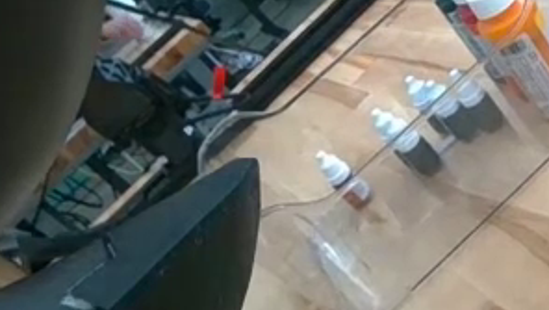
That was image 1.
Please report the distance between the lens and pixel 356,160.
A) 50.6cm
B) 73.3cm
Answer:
A
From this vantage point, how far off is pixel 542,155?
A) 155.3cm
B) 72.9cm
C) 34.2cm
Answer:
C
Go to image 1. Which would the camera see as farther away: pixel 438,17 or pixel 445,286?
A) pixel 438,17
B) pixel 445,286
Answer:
A
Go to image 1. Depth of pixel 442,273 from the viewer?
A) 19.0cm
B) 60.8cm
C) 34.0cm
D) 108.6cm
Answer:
C
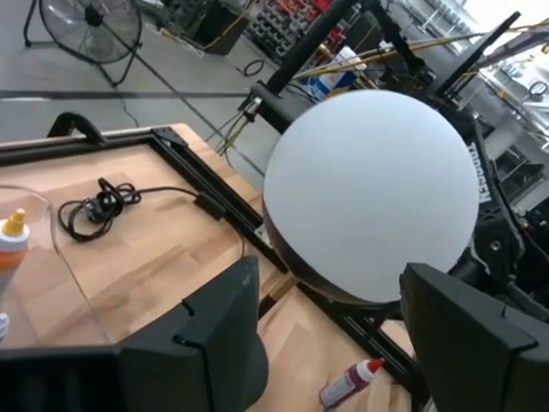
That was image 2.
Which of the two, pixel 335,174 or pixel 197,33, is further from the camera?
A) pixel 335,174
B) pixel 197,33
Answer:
B
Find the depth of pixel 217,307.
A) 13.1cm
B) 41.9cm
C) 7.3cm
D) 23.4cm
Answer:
C
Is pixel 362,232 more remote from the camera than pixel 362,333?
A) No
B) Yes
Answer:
A
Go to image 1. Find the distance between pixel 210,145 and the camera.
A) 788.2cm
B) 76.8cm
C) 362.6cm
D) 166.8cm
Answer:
B
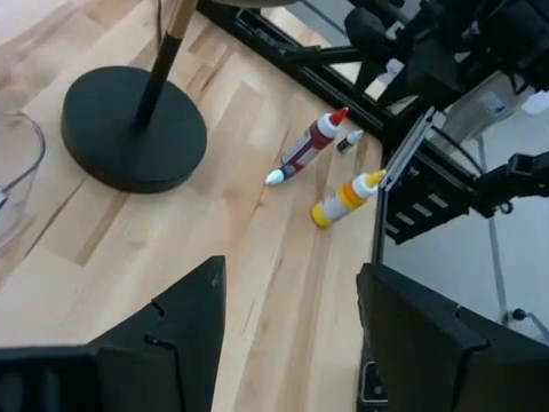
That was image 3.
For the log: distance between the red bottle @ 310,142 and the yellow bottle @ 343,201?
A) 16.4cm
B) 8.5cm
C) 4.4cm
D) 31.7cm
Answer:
B
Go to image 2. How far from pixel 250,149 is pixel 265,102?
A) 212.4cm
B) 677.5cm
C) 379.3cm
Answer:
A
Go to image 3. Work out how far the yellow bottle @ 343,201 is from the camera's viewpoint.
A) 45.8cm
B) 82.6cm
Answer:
A
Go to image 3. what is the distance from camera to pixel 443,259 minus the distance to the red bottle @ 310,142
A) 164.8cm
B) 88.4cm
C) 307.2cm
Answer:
A
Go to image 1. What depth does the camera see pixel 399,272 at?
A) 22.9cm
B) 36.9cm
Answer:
B
